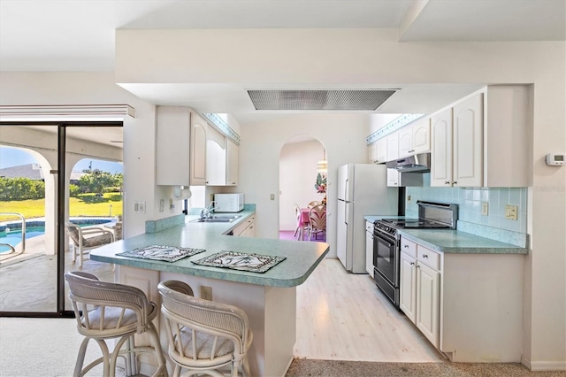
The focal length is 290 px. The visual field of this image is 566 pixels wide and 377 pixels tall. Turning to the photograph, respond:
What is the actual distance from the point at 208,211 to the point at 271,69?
253cm

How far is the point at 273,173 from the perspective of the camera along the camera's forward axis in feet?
18.2

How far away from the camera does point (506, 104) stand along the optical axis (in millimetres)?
2115

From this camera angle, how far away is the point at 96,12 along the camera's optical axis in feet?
6.16

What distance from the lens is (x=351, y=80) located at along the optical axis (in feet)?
6.82

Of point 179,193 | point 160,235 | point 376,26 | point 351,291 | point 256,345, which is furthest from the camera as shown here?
point 351,291

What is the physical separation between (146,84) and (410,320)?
3082mm

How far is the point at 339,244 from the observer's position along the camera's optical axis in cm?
504

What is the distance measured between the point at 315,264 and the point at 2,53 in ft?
9.90

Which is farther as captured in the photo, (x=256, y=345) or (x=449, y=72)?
(x=449, y=72)

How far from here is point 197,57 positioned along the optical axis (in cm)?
210

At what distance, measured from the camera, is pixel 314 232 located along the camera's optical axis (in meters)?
6.67

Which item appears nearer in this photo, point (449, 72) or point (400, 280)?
point (449, 72)

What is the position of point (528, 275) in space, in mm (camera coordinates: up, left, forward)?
(-631, -1777, 2109)

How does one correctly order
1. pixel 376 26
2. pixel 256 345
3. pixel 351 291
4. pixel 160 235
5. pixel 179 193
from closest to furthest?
pixel 256 345 → pixel 376 26 → pixel 160 235 → pixel 179 193 → pixel 351 291

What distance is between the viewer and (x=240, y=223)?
12.8ft

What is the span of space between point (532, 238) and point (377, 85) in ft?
5.12

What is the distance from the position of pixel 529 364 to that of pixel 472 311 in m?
0.48

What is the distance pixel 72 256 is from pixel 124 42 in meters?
2.18

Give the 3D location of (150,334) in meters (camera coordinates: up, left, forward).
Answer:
(-0.85, 0.77, 1.69)

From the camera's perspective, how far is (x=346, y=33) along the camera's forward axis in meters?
2.08

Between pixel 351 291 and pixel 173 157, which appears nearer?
pixel 173 157

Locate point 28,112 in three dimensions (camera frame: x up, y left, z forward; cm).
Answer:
(70, 236, 270)
